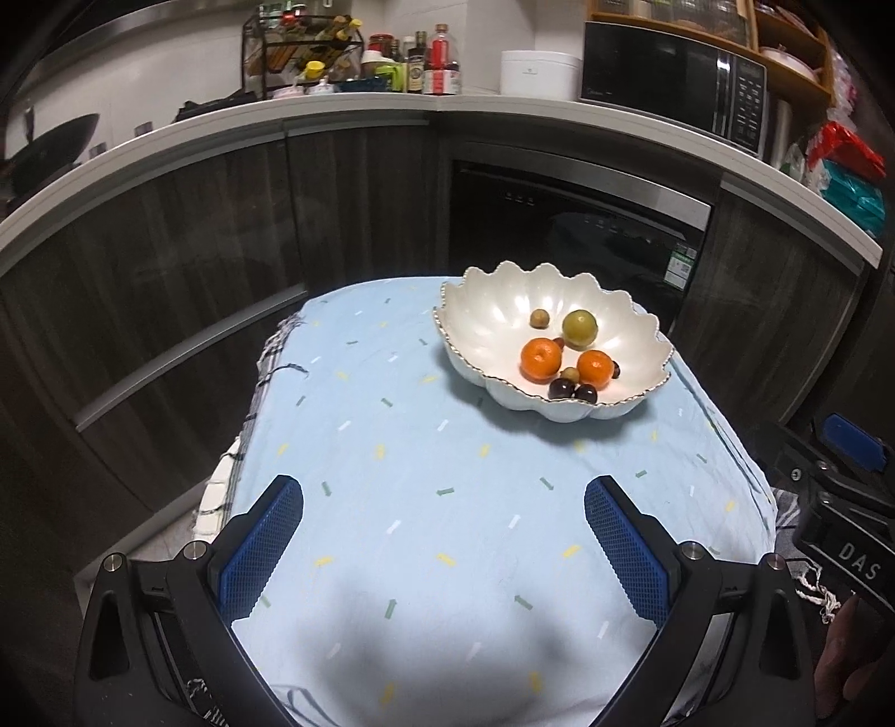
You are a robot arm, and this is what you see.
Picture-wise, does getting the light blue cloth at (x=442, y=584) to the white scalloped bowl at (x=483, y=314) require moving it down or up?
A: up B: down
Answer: A
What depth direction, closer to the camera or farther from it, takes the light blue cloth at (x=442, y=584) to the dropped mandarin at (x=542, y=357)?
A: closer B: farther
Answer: B
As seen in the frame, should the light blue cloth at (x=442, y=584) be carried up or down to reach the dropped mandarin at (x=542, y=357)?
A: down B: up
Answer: B
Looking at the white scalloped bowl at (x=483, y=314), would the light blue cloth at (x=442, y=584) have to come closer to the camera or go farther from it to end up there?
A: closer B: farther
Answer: B
